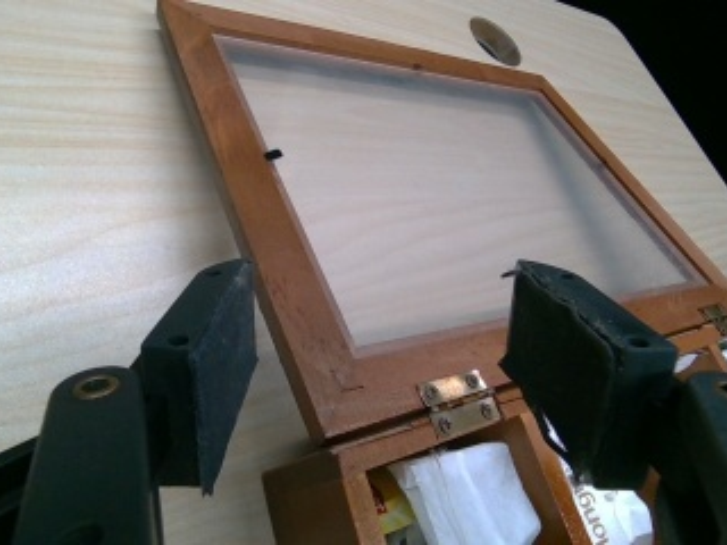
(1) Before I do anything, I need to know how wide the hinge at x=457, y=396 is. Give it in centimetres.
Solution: 1.5 cm
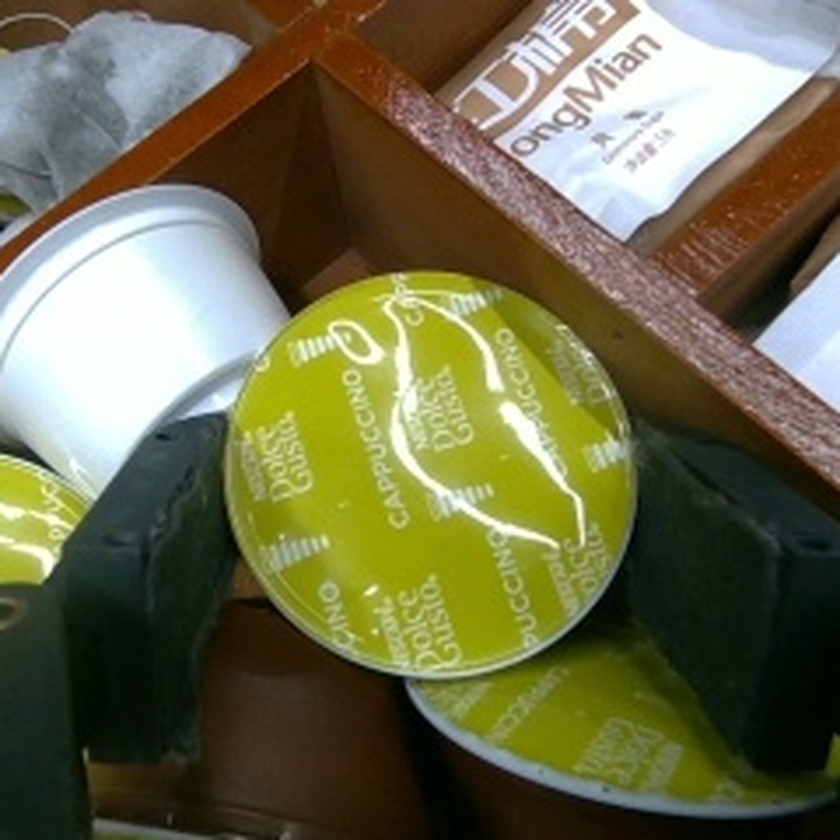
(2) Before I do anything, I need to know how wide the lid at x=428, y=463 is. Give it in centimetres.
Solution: 4.4 cm
